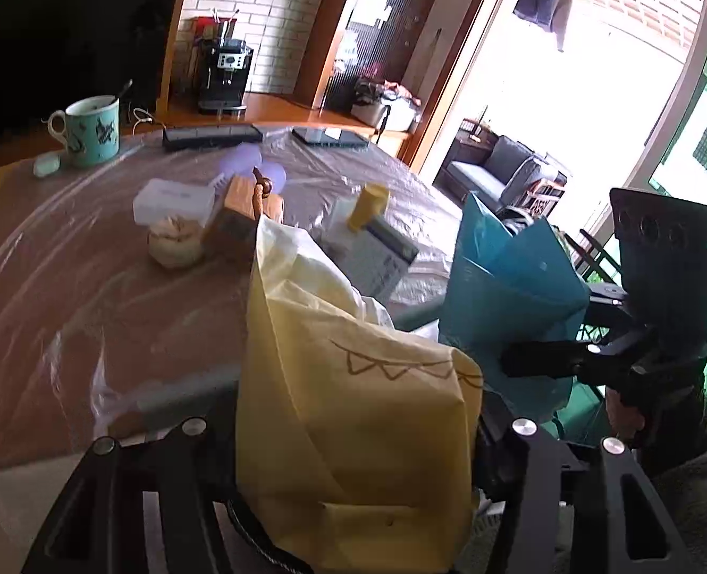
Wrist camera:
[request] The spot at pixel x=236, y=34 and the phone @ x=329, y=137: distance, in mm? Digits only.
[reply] 1414
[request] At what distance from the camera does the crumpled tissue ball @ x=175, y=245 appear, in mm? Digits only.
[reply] 235
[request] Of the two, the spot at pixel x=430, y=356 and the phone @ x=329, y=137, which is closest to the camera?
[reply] spot at pixel x=430, y=356
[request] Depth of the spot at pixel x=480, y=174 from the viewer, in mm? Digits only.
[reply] 2373
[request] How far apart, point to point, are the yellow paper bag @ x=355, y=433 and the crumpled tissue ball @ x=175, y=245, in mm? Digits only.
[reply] 230
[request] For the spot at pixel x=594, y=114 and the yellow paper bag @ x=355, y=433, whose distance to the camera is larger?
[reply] spot at pixel x=594, y=114
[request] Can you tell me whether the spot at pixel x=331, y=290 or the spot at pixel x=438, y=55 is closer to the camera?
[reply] spot at pixel x=331, y=290
